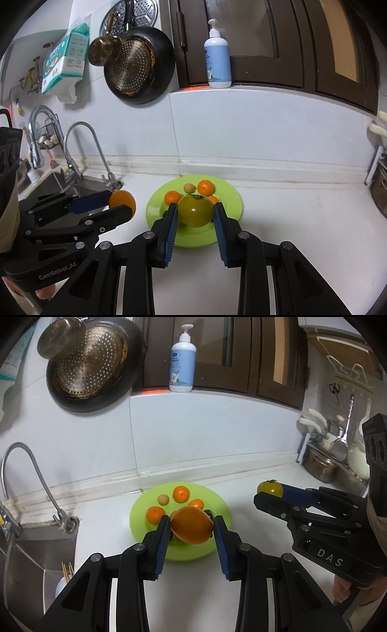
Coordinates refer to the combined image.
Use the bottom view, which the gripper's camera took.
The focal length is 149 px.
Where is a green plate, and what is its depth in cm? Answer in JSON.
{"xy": [140, 511], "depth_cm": 31.7}
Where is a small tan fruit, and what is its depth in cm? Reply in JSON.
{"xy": [163, 499], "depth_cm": 34.2}
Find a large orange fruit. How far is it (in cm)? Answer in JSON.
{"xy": [192, 525], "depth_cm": 11.3}
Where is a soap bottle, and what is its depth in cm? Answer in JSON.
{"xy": [182, 363], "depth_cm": 26.1}
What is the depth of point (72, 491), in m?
0.313
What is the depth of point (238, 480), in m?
0.462
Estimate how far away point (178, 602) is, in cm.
18.2
